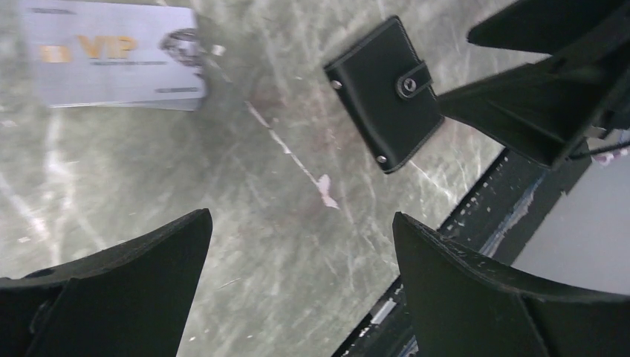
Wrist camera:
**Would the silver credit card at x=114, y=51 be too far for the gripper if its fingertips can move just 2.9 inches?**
yes

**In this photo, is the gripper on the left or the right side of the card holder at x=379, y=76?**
left

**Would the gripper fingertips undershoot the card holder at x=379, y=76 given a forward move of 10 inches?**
no

